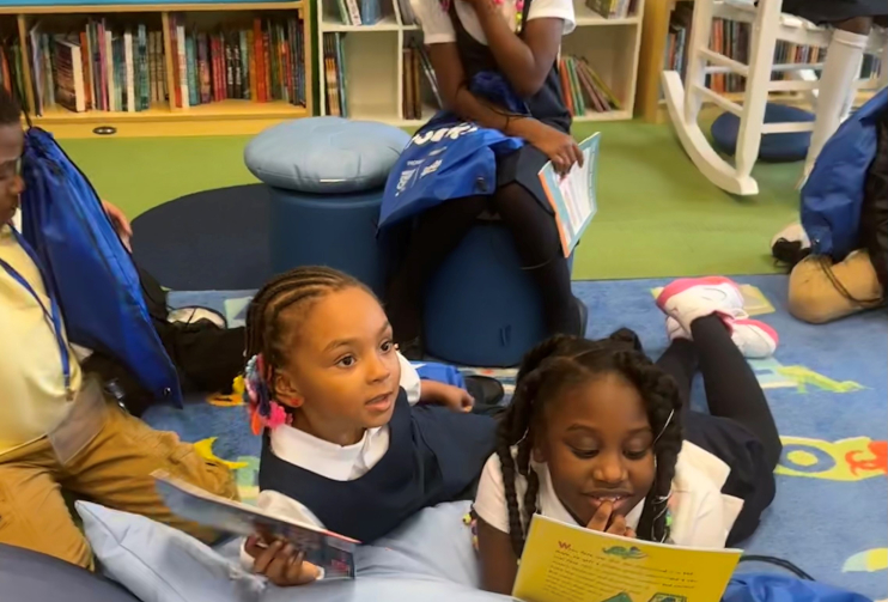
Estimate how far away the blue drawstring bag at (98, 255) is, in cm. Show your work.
Opposite edges: (38, 127), (158, 399)
True span ≈ 40.9 cm
Apparent span = √((158 − 38)² + (399 − 127)²) = 297 px
Focal length ≈ 980 px
Depth = focal length × true span ÷ apparent span = 980 × 40.9 ÷ 297 = 135.0 cm
